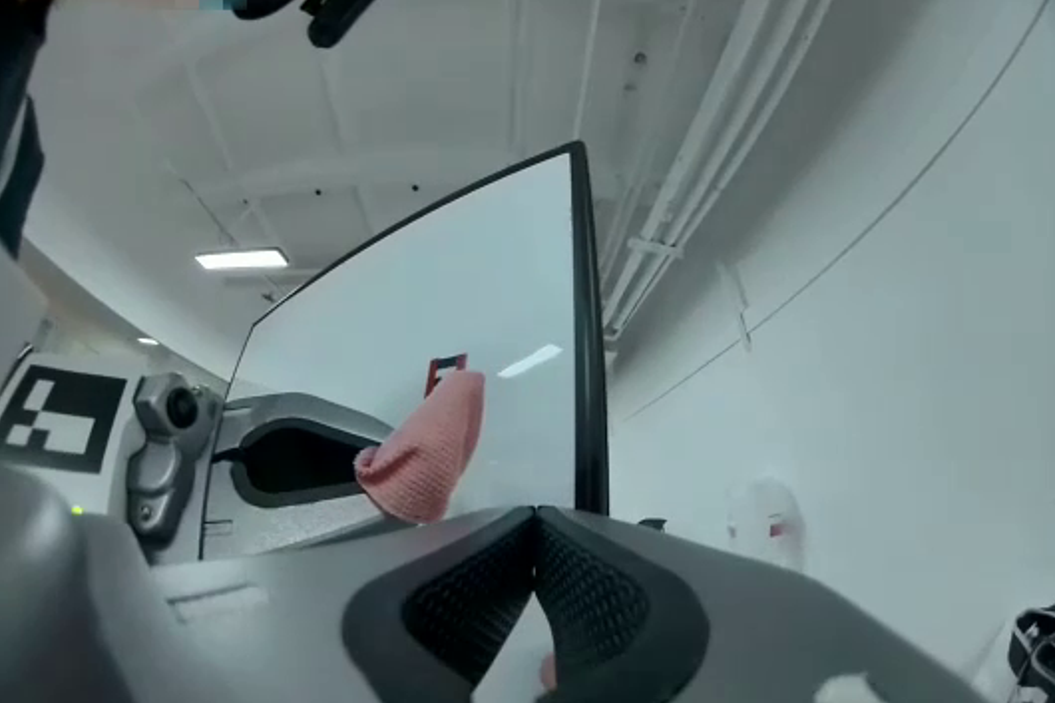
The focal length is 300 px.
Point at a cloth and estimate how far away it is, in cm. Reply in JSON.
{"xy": [426, 445], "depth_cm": 13.0}
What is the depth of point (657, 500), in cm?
229.0
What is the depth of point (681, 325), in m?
2.28
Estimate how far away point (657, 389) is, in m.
2.58
